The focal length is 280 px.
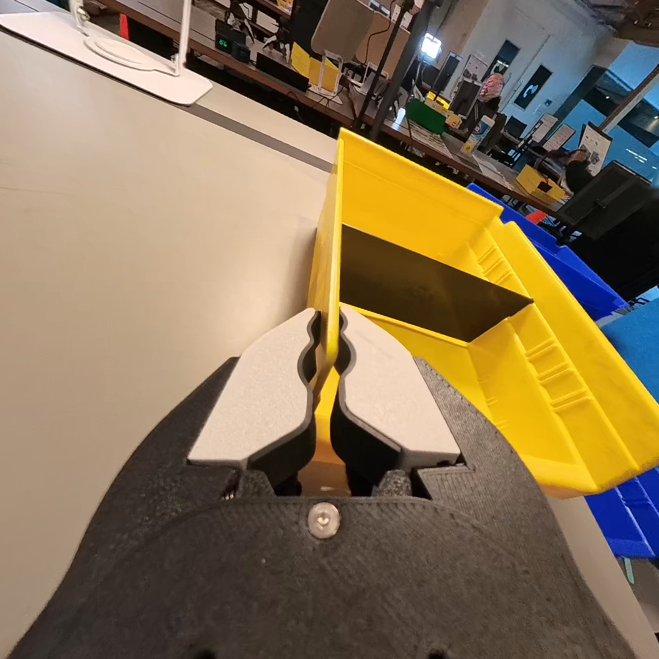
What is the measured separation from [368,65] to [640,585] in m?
2.329

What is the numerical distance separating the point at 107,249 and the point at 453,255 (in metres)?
0.364

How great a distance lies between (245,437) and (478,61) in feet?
18.213

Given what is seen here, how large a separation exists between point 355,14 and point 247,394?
1955 millimetres

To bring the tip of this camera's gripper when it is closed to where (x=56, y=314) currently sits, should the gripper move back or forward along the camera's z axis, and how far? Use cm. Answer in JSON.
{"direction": "forward", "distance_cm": 2.4}

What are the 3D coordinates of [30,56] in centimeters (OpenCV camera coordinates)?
(-35.2, -32.1, 32.5)

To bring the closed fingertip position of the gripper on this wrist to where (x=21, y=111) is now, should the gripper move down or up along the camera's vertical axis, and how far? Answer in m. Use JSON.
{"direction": "up", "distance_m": 0.199}

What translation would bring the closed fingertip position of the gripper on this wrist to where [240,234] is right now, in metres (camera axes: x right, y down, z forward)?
(-0.089, -0.088, 0.137)

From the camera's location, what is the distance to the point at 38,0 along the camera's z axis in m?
0.428

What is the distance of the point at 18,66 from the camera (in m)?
0.305

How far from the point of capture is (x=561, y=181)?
209.6 cm

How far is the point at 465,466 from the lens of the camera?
63mm

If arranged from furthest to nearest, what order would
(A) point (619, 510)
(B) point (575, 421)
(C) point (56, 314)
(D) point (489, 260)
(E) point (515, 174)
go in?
(E) point (515, 174) > (A) point (619, 510) > (D) point (489, 260) > (B) point (575, 421) > (C) point (56, 314)

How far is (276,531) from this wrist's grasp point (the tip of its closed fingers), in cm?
10.6

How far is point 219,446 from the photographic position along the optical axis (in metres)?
0.067

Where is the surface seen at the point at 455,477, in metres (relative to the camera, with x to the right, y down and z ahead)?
(0.028, 0.032, 0.060)

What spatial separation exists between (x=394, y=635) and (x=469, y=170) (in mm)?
2028

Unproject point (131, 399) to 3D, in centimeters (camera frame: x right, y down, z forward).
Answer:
(-11.2, 4.0, 15.7)

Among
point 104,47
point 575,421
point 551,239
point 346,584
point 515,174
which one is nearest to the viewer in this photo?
point 346,584

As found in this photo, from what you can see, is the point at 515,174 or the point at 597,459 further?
the point at 515,174

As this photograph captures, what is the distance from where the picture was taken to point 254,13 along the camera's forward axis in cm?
408.0

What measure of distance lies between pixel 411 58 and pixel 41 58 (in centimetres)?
58.0

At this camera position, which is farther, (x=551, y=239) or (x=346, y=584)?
(x=551, y=239)

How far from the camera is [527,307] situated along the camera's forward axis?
0.249 meters

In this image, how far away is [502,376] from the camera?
24.7cm

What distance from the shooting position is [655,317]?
1.621ft

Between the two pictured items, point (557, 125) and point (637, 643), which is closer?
point (637, 643)
